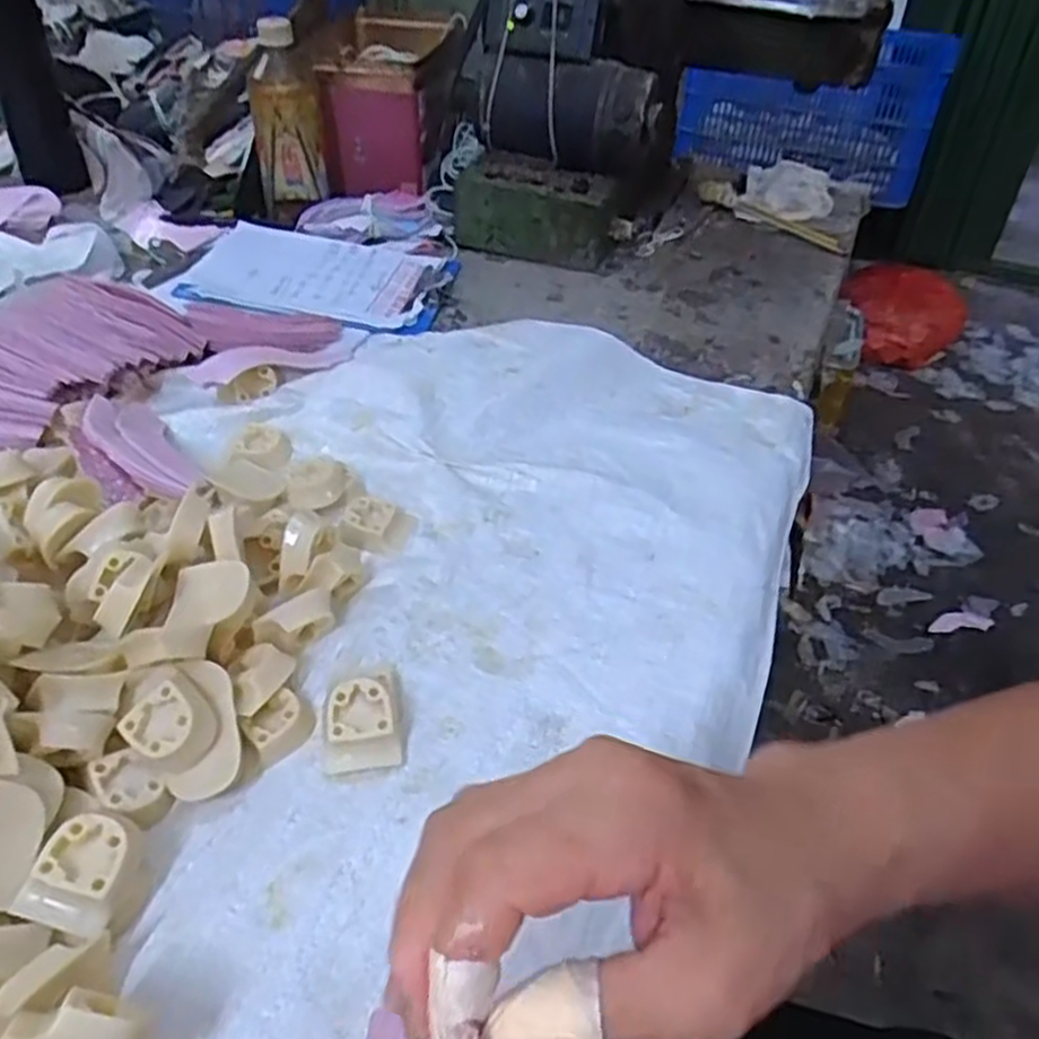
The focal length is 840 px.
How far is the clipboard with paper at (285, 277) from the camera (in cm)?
76.4
